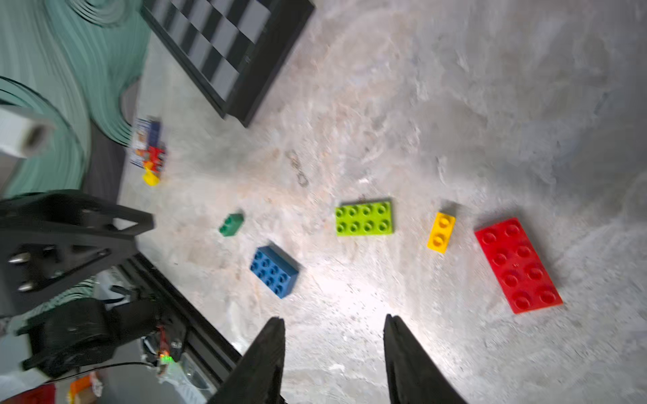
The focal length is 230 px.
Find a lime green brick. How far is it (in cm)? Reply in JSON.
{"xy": [365, 219], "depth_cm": 24.1}
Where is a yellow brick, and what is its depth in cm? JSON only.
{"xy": [443, 223], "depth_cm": 20.3}
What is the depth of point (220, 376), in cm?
35.1
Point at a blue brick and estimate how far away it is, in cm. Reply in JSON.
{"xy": [273, 270], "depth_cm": 28.3}
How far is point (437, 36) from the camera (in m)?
0.220
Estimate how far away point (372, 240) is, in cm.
24.7
